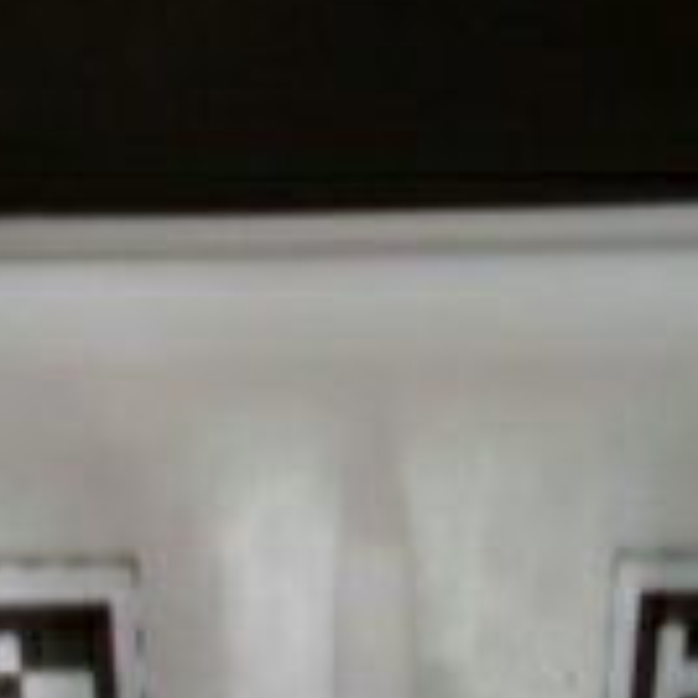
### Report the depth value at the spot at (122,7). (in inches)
3.3 inches

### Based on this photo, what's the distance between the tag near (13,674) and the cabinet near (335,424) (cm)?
3.9 centimetres

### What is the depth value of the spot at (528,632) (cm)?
8.7 centimetres

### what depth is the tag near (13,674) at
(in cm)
8.9 centimetres

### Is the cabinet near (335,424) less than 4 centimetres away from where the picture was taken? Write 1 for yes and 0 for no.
0

